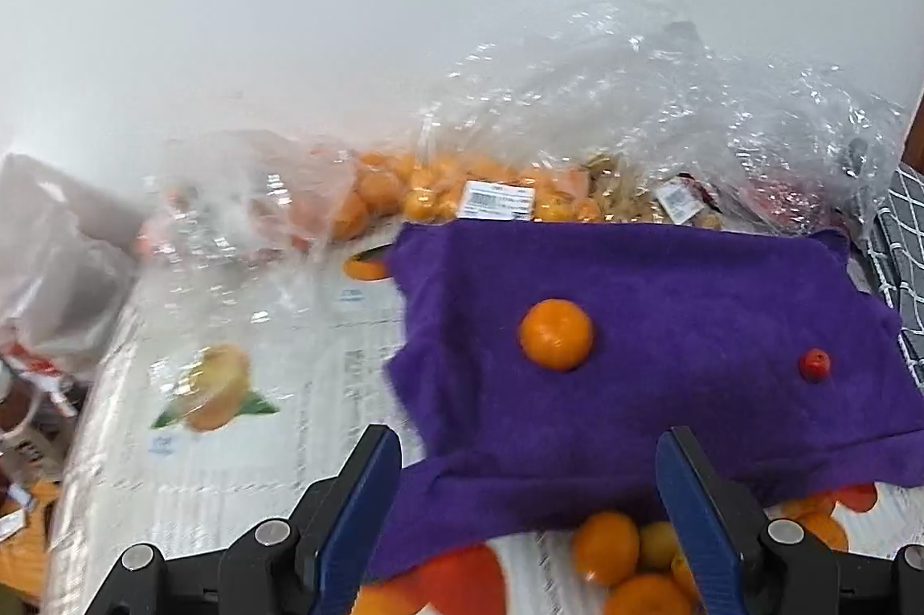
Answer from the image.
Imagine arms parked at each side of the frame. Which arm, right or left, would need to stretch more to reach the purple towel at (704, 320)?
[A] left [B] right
A
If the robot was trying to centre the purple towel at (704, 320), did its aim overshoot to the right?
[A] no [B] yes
A
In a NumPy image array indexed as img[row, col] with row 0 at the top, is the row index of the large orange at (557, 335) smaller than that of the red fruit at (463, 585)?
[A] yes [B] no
A
